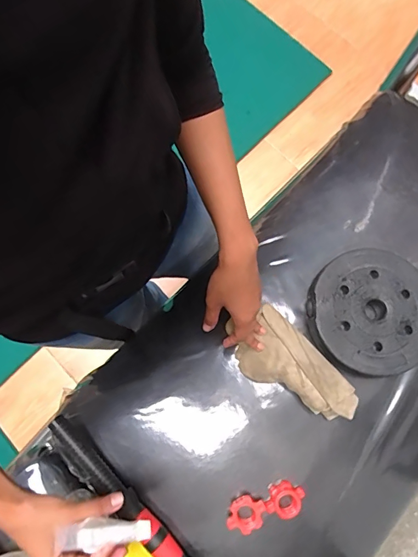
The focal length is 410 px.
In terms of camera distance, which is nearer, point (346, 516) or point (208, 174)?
point (208, 174)

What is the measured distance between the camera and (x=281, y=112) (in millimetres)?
1451

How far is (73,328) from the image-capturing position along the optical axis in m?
0.435

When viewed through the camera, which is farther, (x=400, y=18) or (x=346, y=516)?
(x=400, y=18)

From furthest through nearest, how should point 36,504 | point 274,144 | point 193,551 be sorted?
point 274,144 → point 193,551 → point 36,504

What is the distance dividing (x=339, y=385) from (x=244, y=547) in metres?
0.250

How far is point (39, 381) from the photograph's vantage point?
1.212 meters

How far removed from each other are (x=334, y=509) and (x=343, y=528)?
24 millimetres

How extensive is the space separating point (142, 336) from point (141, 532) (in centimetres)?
28.8

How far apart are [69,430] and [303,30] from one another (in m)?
1.509

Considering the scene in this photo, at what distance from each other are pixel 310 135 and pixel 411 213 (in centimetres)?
83.6

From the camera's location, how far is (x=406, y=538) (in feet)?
3.494

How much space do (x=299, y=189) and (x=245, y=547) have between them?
534 millimetres

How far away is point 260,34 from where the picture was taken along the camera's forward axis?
1450mm

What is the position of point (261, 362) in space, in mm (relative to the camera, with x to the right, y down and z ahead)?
(71, 113, 550)

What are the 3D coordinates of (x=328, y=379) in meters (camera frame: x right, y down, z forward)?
(0.154, 0.130, 0.525)

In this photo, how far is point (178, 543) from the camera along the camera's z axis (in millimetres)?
520

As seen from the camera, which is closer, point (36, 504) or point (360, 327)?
point (36, 504)

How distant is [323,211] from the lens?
2.179ft

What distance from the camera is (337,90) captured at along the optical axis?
1.421 metres

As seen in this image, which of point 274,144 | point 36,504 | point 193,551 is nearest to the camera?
point 36,504

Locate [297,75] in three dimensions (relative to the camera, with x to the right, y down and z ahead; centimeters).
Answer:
(31.4, -71.9, 144.6)

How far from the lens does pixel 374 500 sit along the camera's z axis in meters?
0.562
